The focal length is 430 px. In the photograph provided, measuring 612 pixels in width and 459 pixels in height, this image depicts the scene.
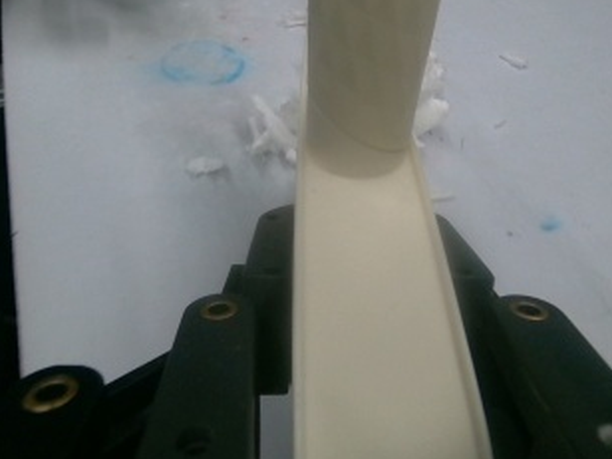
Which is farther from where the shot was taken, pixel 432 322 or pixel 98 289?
pixel 98 289

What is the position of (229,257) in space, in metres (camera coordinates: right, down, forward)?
(-0.032, 0.012, 0.181)

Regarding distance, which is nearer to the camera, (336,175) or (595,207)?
(336,175)

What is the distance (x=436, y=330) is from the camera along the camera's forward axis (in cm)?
7.3

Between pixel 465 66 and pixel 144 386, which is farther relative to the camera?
pixel 465 66

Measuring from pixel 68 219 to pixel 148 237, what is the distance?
0.117 feet

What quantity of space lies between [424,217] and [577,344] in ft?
0.121

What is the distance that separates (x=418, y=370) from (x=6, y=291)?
0.716 ft

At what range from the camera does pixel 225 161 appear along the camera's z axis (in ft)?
0.697

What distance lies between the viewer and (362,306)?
7.7 centimetres

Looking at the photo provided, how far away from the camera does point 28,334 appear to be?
156 mm

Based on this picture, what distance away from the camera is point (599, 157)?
239mm

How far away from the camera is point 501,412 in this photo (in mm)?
64

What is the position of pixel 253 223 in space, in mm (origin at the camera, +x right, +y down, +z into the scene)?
(-23, -3, 192)

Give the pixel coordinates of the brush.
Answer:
[370,66]

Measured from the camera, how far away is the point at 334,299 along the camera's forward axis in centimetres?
7.8

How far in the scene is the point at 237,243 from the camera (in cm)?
18.5
